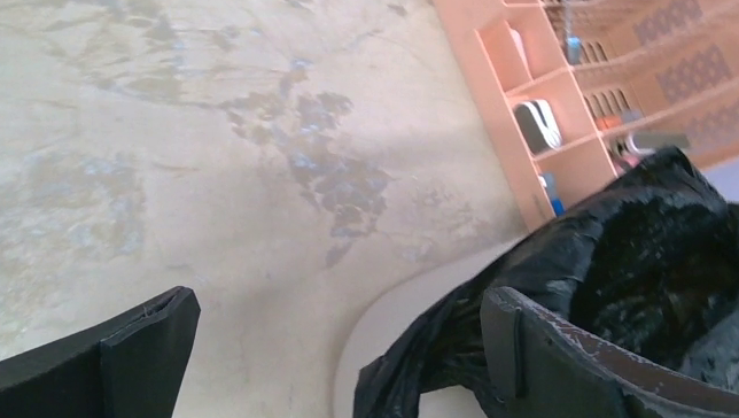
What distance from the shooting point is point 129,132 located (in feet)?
1.251

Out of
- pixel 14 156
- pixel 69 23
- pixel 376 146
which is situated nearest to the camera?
pixel 14 156

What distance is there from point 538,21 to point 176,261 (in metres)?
0.459

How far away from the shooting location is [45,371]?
0.083 metres

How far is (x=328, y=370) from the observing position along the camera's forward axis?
0.406m

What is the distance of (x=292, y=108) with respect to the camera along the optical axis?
1.504 feet

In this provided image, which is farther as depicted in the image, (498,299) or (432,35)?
(432,35)

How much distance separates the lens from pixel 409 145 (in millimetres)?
515

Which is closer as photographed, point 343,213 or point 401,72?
point 343,213

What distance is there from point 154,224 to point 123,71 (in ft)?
0.418

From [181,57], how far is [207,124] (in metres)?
0.063

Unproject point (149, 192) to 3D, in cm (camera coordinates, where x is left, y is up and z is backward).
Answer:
(16.8, 1.3, -37.6)

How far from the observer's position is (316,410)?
38.9 cm

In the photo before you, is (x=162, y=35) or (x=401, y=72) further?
(x=401, y=72)

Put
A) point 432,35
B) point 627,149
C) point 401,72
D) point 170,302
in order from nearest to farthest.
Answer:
point 170,302, point 401,72, point 432,35, point 627,149

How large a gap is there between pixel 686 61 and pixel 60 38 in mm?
732

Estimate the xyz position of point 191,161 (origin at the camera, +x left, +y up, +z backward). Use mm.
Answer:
(144, 38, -398)

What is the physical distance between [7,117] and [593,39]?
2.322 feet

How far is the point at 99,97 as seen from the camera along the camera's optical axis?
0.378 metres

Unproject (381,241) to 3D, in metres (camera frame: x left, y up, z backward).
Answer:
(-0.011, -0.031, -0.464)

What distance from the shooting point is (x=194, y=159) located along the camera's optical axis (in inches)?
15.75

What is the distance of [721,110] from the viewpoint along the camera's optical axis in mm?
654

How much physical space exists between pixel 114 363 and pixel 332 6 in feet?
1.586
